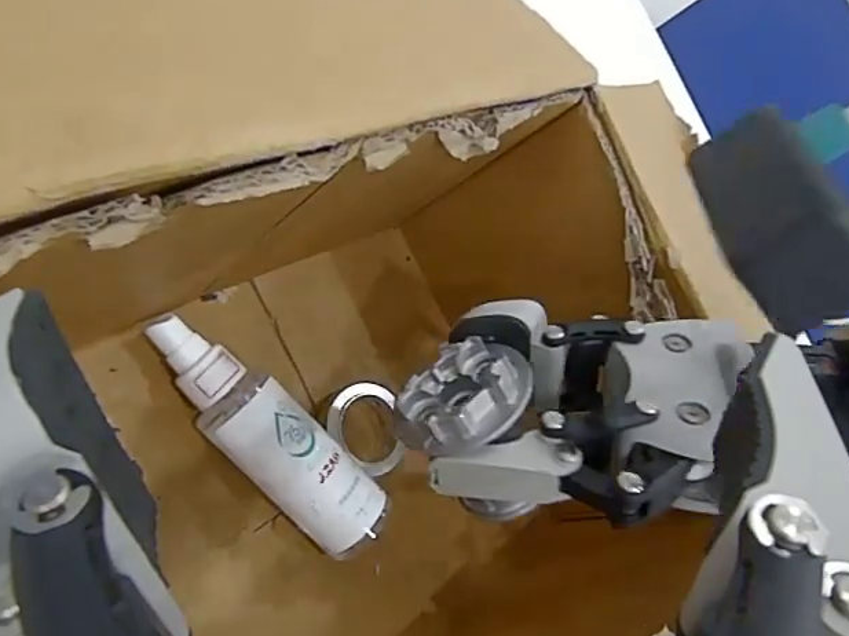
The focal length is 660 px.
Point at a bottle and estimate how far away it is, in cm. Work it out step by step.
Pixel: (267, 434)
Edge pixels: (233, 460), (293, 399)
Apparent size = √((293 − 233)² + (460 − 399)²) = 86 px
True size ≈ 3.7 cm
Distance = focal length × true size / apparent size = 660 × 3.7 / 86 = 28.4 cm
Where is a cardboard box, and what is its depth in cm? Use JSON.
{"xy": [311, 131], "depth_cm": 19.0}
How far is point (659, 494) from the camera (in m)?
0.224
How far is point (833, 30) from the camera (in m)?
0.922
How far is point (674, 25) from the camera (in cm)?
107.0
